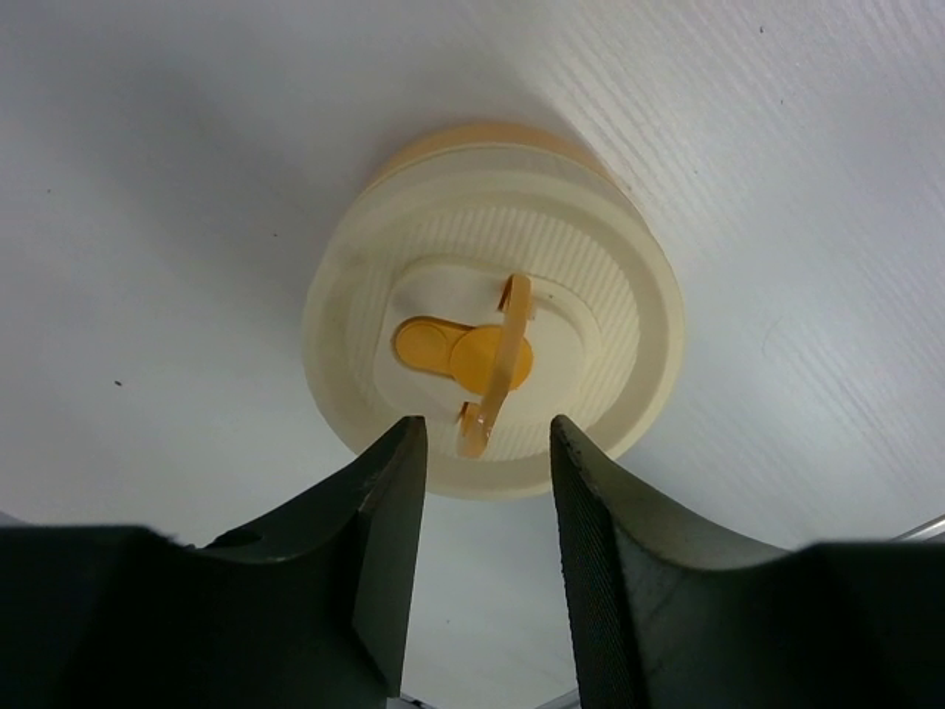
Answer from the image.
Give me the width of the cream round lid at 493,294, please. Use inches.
about 4.6 in
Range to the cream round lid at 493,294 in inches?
about 6.7 in
